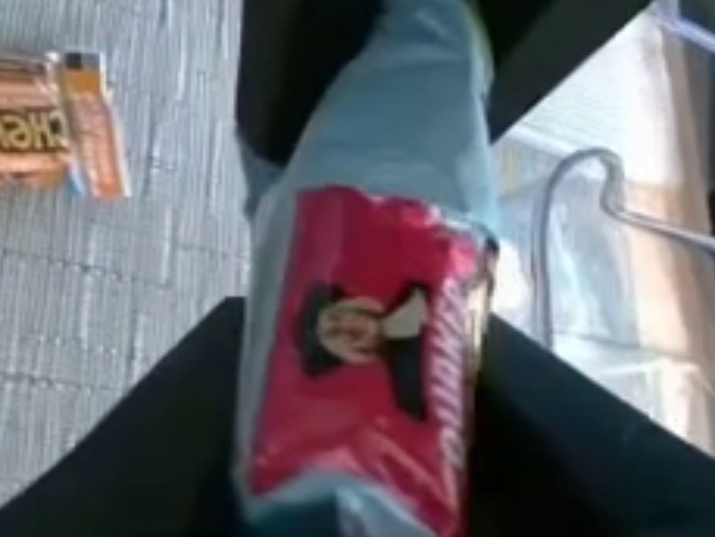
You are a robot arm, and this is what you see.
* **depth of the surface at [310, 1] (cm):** 10.0
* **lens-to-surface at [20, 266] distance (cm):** 25.0
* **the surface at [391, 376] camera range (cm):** 7.5
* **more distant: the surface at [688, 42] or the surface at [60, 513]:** surface at [688, 42]
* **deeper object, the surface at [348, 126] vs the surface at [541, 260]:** surface at [541, 260]
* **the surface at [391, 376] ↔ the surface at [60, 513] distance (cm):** 2.5
